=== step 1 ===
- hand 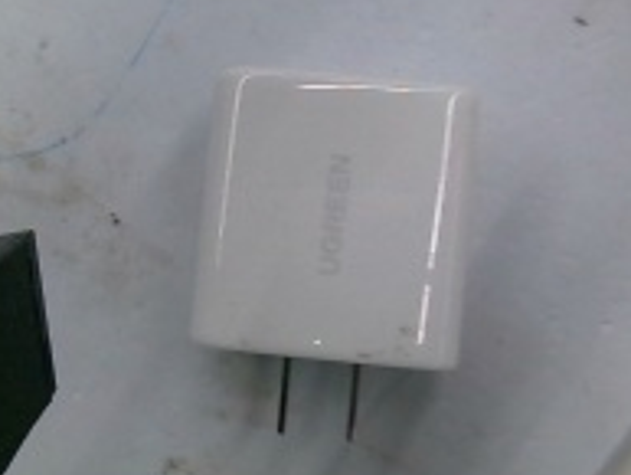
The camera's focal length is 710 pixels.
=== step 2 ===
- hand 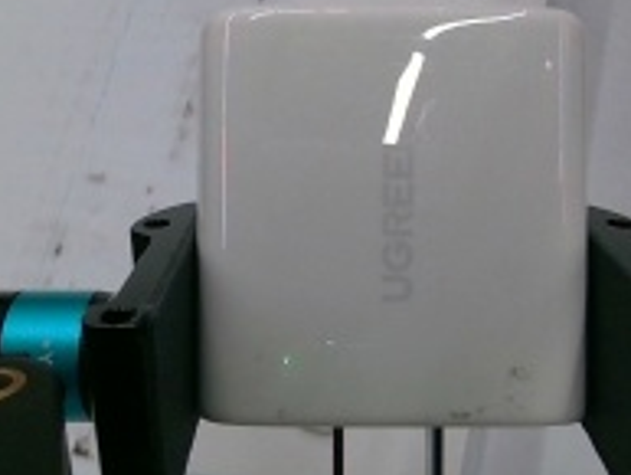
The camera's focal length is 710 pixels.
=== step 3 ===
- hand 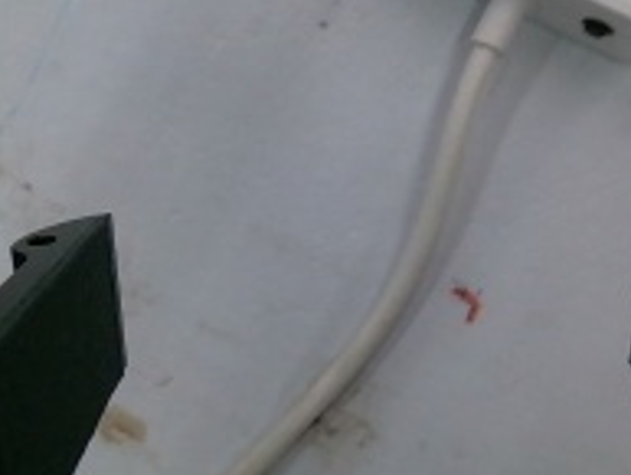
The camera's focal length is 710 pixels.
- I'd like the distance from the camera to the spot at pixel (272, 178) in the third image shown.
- about 21.7 centimeters
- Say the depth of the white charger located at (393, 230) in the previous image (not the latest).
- about 7.5 centimeters
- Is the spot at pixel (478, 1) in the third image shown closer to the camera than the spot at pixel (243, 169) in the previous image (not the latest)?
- no
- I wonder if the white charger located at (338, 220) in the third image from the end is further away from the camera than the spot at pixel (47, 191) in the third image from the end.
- no
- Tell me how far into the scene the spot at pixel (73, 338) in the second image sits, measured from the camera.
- about 7.5 centimeters
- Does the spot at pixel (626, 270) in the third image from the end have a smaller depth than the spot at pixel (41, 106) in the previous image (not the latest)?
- yes
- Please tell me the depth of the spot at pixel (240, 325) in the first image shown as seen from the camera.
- about 12.2 centimeters
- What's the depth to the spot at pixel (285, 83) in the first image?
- about 12.5 centimeters
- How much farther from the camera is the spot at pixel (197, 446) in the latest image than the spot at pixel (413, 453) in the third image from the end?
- 7.4 centimeters
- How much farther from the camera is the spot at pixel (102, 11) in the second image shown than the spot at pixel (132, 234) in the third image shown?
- 8.8 centimeters
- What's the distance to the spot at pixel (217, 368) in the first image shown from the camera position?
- about 14.7 centimeters
